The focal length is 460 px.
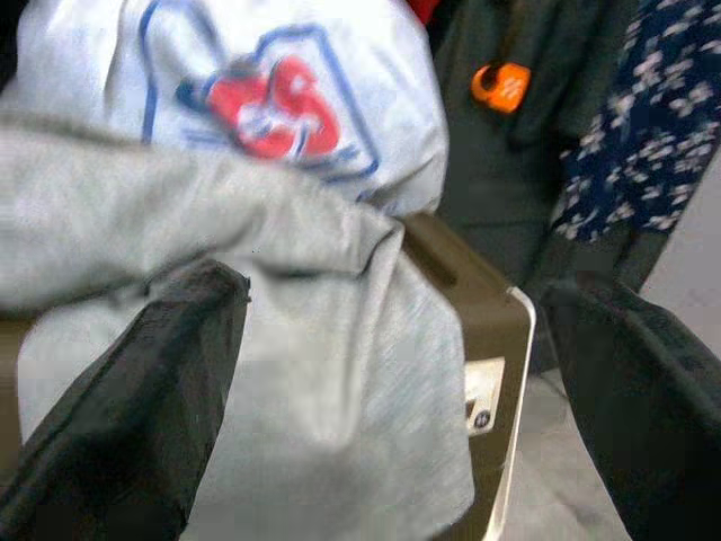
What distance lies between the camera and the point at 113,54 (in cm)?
26.1

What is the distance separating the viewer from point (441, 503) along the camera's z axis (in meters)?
0.220

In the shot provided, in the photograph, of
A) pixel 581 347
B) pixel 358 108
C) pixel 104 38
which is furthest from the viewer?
pixel 358 108

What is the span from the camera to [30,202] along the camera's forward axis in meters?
0.194

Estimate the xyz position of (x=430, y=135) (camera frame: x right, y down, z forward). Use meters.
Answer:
(0.056, -0.104, 0.364)

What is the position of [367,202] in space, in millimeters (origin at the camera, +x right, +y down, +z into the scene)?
(6, -49, 348)

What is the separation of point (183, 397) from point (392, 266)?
0.178m

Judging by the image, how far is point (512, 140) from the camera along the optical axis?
808 millimetres

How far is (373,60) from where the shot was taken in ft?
1.089

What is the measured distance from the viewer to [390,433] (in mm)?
222

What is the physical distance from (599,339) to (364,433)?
5.91 inches

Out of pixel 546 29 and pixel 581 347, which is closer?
pixel 581 347

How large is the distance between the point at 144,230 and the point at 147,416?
16.9 centimetres

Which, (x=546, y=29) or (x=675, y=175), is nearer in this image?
(x=546, y=29)

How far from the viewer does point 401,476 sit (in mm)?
222

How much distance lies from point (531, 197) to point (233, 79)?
760 mm

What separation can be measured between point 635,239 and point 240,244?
116.4cm

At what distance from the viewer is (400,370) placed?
8.93 inches

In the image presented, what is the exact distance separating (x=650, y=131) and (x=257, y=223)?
3.010 feet

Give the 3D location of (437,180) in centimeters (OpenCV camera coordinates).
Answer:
(6.6, -7.4, 39.3)

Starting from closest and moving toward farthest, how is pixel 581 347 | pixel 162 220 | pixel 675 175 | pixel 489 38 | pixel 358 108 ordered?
pixel 581 347 → pixel 162 220 → pixel 358 108 → pixel 489 38 → pixel 675 175

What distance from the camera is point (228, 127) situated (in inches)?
10.91

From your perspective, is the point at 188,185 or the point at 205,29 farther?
the point at 205,29
